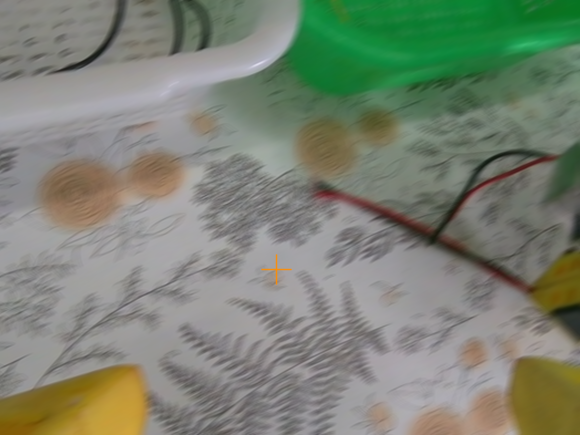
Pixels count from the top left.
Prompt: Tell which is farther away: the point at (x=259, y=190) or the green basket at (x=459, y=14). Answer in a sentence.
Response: Of the point at (x=259, y=190) and the green basket at (x=459, y=14), the one farther from the camera is the green basket at (x=459, y=14).

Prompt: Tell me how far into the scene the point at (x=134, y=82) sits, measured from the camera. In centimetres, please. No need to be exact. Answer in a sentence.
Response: The depth at the point at (x=134, y=82) is 15 centimetres.

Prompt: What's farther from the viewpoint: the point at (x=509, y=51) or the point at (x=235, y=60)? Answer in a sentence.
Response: Checking the point at (x=509, y=51) against the point at (x=235, y=60), the farther from the camera turns out to be the point at (x=509, y=51).

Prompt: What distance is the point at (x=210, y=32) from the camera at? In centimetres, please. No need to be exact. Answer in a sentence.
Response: The z-distance from the camera to the point at (x=210, y=32) is 24 centimetres.

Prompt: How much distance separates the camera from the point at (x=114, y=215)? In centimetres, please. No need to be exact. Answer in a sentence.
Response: From where the picture was taken, the point at (x=114, y=215) is about 24 centimetres away.

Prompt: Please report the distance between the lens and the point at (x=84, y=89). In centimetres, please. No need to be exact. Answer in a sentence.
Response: Looking through the camera, the point at (x=84, y=89) is about 15 centimetres away.

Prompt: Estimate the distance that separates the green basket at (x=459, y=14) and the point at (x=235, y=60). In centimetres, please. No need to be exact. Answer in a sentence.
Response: As the crow flies, the green basket at (x=459, y=14) to the point at (x=235, y=60) is 25 centimetres.

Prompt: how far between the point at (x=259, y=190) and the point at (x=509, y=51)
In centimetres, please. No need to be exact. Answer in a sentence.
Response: A string stretched from the point at (x=259, y=190) to the point at (x=509, y=51) would measure 16 centimetres.

